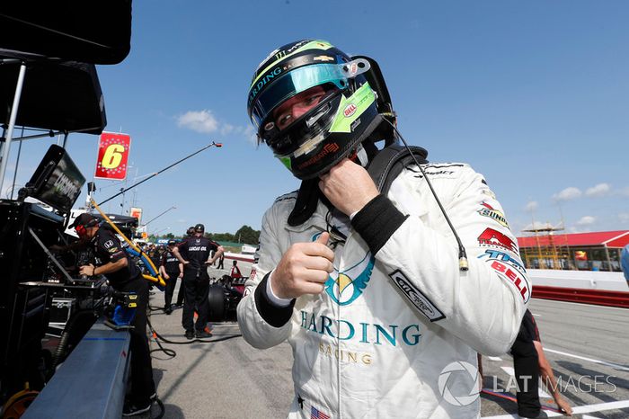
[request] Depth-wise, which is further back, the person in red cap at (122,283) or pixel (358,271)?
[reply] the person in red cap at (122,283)
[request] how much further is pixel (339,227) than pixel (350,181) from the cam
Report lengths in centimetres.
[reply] 12.6 centimetres
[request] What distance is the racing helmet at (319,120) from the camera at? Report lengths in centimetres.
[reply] 88.0 centimetres
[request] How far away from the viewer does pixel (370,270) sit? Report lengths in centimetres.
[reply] 82.2 centimetres
